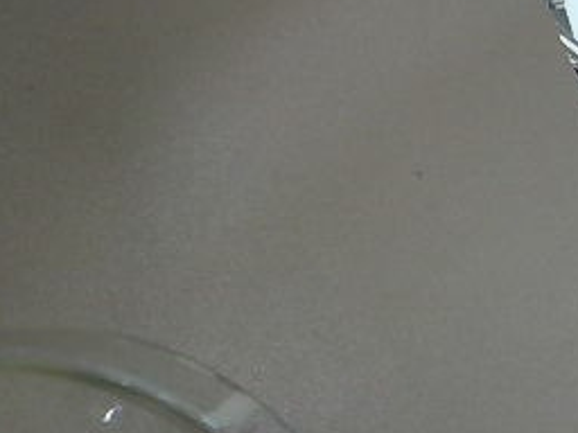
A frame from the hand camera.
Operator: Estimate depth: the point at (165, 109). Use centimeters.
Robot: 26.8 centimeters
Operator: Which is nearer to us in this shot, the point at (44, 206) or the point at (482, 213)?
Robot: the point at (44, 206)
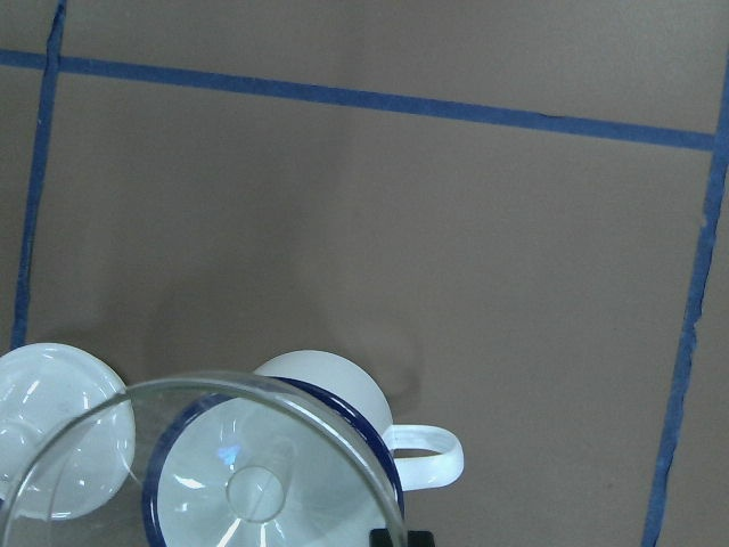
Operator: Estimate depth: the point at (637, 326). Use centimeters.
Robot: 30.4 centimeters
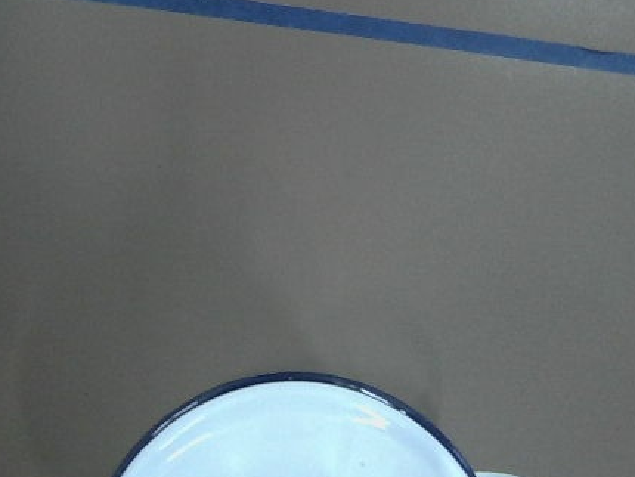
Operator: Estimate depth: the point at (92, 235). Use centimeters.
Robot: 28.4 centimeters
